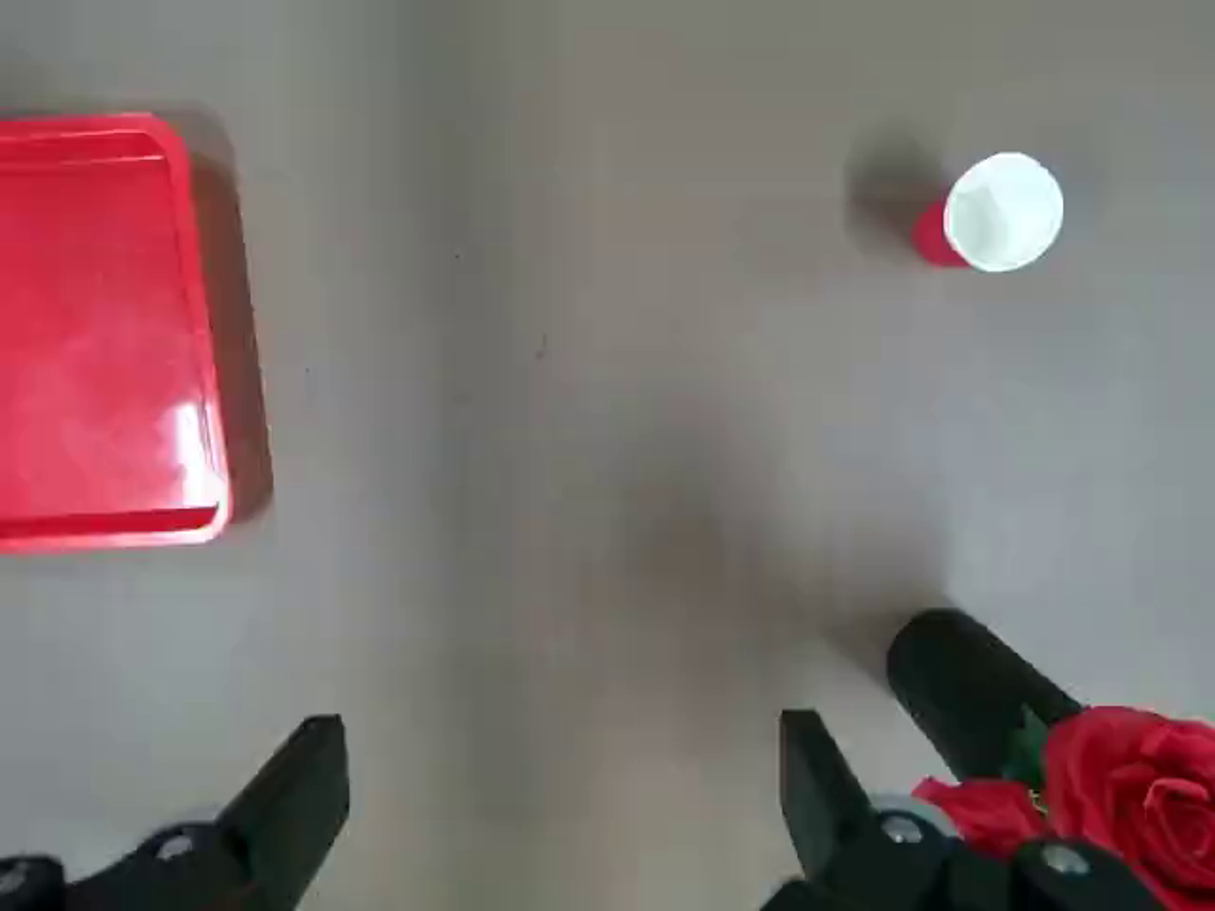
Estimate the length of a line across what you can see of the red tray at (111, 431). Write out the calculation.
Physical size: about 33.2 cm
Edges: (101, 115), (116, 546)
Size in pixels = sqrt((116 - 101)^2 + (546 - 115)^2) = 431 px
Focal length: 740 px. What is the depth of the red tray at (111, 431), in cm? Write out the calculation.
Distance from the camera = focal length * physical size / size in pixels = 740 * 33.2 / 431 = 57.0 cm
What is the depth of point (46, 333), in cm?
59.8
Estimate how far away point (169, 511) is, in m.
0.619
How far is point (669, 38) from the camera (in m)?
0.552
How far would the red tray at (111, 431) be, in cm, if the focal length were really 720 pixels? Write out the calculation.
Distance from the camera = focal length * physical size / size in pixels = 720 * 33.2 / 431 = 55.5 cm
